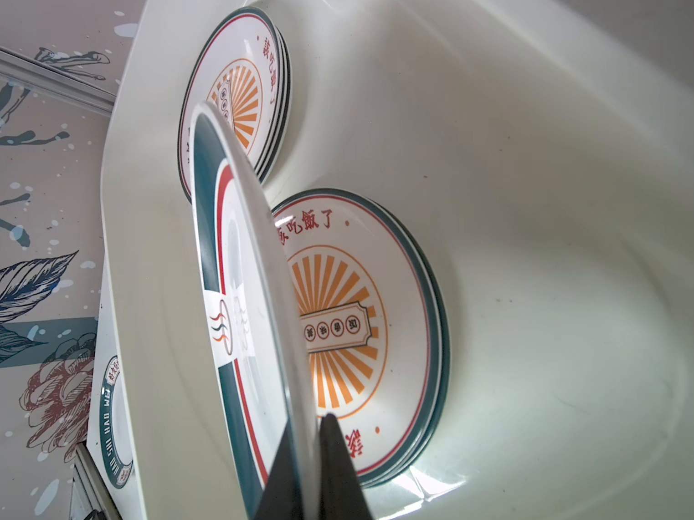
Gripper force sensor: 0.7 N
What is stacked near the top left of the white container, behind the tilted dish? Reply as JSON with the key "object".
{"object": "a stack of plates"}
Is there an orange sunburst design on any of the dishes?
Yes, there is an orange sunburst design on some of the dishes.
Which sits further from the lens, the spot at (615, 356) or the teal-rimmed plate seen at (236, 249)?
teal-rimmed plate seen at (236, 249)
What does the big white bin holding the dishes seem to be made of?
Smooth white plastic
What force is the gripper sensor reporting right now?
The gripper force sensor reads 0.7 N.
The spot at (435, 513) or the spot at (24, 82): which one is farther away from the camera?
spot at (24, 82)
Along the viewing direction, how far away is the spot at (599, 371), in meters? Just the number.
0.140
